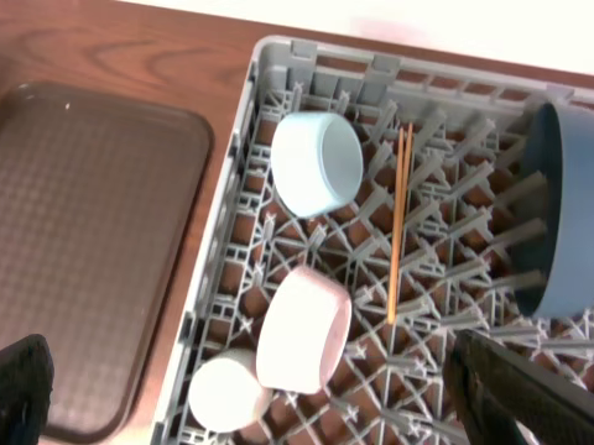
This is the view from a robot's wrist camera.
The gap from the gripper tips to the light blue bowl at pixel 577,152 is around 33 cm.
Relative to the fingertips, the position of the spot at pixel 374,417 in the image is lower.
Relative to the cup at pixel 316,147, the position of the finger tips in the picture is lower.
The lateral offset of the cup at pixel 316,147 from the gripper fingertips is 7 cm to the right.
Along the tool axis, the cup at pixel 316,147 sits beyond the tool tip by 31 cm.
